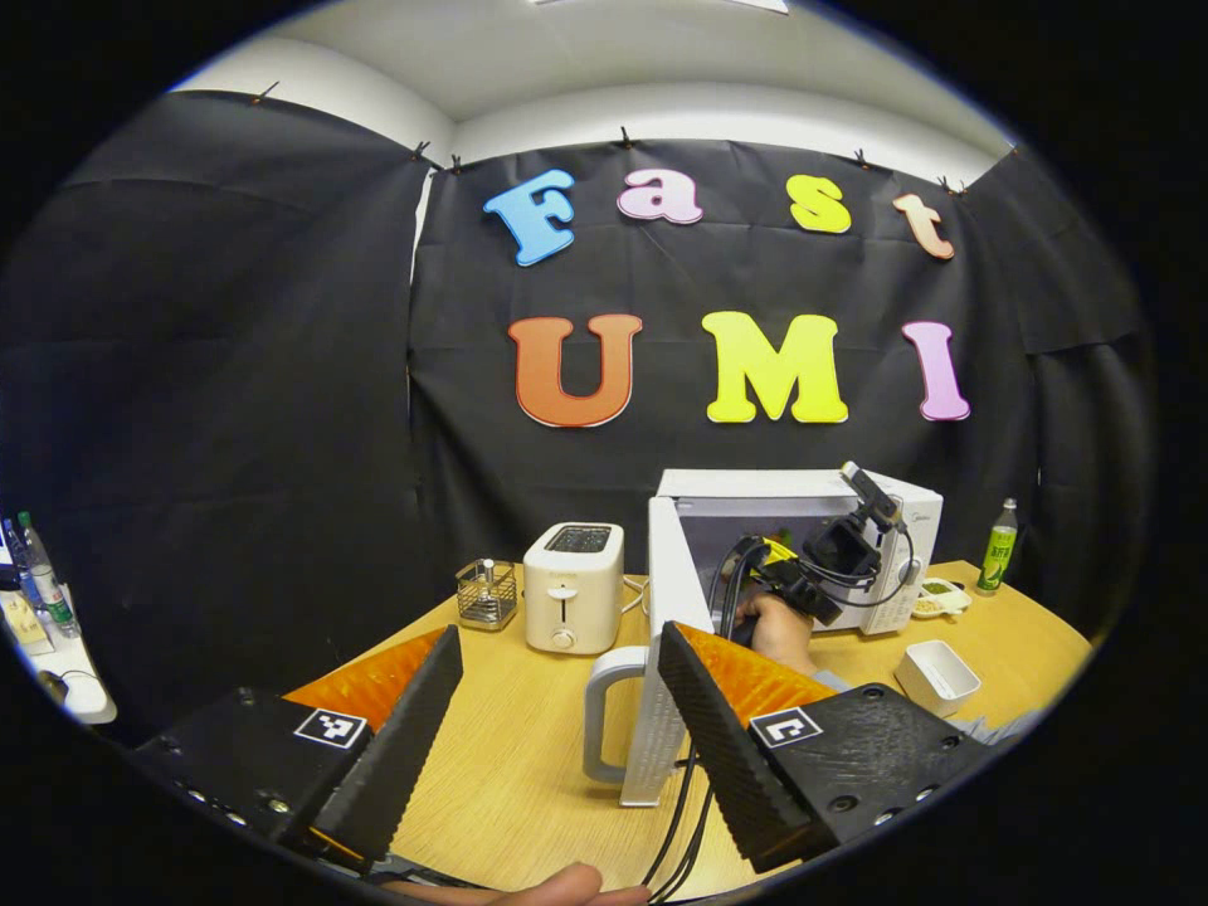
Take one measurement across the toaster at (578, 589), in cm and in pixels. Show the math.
Real size ≈ 12.5 cm
Edge pixels: (524, 589), (622, 589)
Apparent size = 622 − 524 = 98 px
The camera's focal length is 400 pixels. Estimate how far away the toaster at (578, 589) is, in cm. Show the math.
Depth = focal length × real size / apparent size = 400 × 12.5 / 98 = 51.0 cm
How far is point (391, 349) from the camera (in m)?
0.849
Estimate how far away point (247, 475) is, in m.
0.568
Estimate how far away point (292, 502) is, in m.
0.651
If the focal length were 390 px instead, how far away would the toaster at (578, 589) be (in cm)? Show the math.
Depth = focal length × real size / apparent size = 390 × 12.5 / 98 = 49.7 cm
